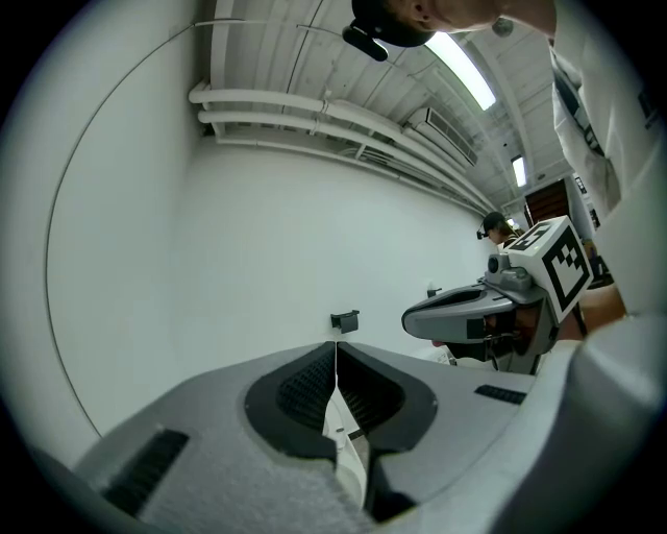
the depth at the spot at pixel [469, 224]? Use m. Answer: 2.521 m
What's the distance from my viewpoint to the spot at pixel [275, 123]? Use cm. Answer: 92.1 cm
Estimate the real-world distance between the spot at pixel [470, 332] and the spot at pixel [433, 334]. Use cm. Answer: 3.2 cm
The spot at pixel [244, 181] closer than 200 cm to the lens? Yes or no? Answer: yes
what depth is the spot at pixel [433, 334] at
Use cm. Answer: 11.7 cm
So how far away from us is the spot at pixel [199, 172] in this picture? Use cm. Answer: 90.5 cm
